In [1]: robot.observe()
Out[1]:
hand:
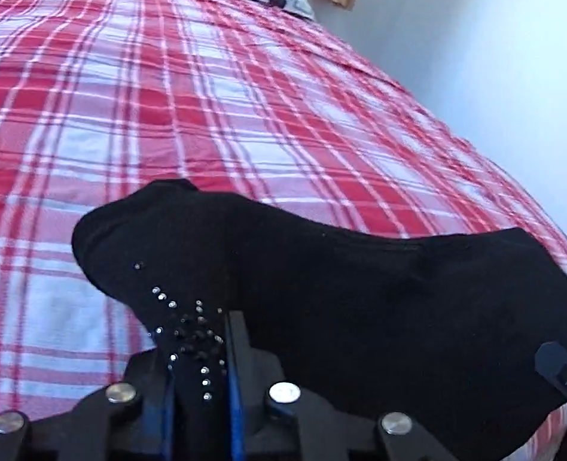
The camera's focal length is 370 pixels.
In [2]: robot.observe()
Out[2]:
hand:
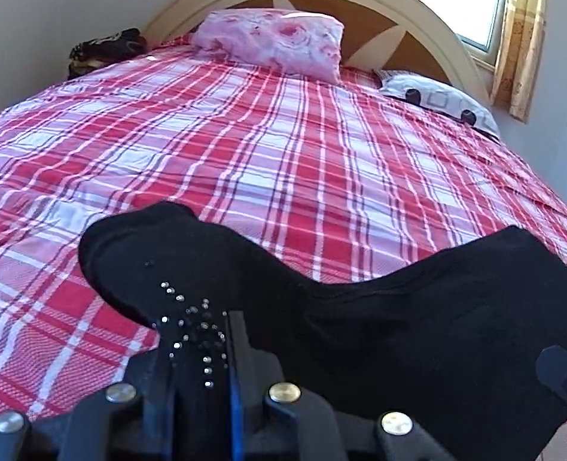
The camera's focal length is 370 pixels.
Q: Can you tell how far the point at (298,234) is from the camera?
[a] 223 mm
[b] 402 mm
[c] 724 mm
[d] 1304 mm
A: [b]
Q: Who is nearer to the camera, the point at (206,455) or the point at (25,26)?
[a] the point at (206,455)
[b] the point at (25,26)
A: [a]
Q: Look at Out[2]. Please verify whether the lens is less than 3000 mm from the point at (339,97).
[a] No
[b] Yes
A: [b]
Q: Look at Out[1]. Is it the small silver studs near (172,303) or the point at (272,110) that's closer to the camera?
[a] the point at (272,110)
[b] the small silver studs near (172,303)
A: [b]
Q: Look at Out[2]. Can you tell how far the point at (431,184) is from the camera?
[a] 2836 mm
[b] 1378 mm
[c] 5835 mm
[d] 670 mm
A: [d]
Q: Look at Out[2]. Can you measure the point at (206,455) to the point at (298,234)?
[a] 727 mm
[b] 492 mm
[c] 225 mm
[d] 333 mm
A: [d]
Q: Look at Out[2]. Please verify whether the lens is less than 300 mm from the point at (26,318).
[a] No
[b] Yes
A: [b]
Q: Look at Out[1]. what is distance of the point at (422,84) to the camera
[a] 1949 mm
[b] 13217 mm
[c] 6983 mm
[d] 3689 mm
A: [a]
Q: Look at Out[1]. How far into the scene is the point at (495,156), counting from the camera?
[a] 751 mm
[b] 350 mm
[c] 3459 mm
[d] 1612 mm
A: [d]
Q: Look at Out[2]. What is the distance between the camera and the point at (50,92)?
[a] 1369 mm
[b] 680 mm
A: [b]
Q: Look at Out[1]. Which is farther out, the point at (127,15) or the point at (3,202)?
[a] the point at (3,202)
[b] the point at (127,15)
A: [b]
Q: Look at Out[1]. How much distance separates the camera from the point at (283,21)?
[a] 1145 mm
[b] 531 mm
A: [a]
